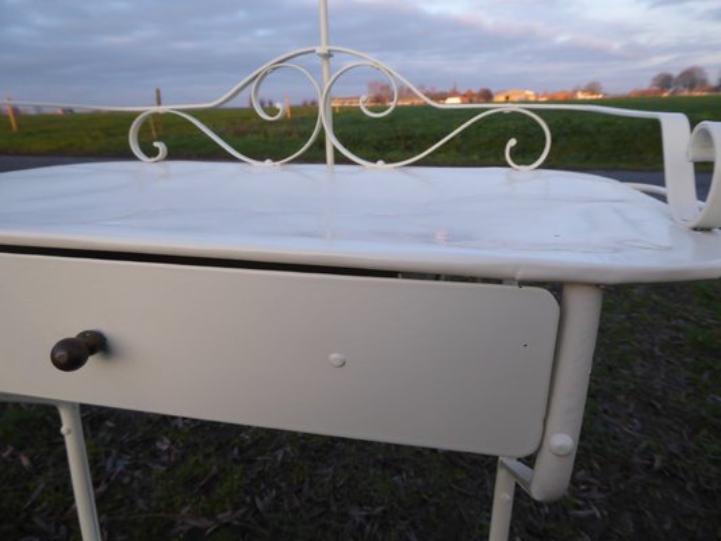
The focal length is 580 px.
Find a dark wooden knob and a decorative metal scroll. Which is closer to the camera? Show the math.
Dark wooden knob: at (77, 350), depth ~ 28.3 cm
Decorative metal scroll: at (328, 112), depth ~ 63.8 cm
Depths: 28.3 < 63.8
Closer: dark wooden knob
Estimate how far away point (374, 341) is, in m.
0.271
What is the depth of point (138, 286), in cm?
28.5
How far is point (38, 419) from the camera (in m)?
0.742
